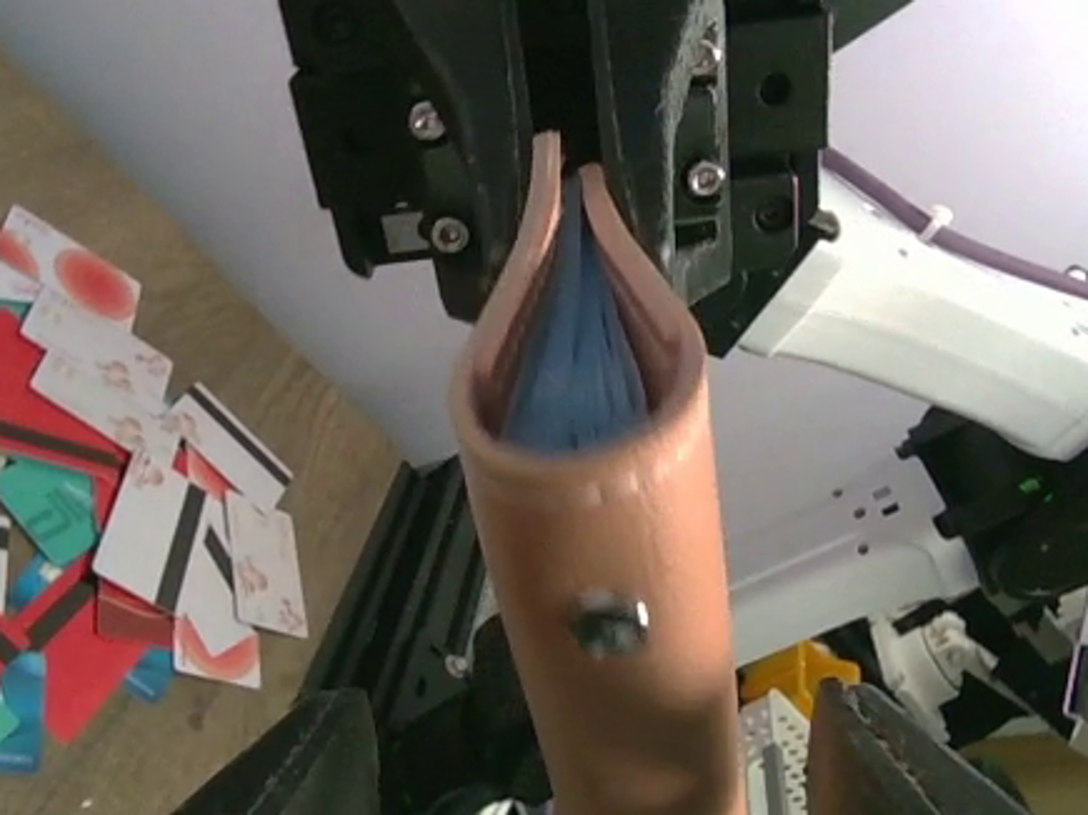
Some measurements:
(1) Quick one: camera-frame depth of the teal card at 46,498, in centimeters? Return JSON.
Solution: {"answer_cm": 47.9}
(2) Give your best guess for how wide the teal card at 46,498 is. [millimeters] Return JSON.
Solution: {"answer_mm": 54}
